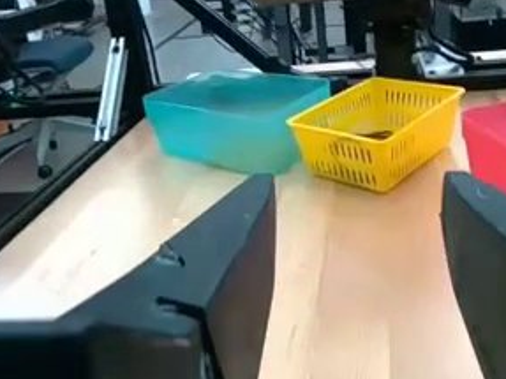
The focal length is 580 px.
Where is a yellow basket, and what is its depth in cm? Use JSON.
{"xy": [353, 138], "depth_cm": 49.2}
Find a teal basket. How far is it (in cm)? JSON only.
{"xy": [242, 147], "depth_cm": 55.8}
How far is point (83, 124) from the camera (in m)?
0.774
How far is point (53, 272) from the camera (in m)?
0.419
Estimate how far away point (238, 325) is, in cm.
7.4
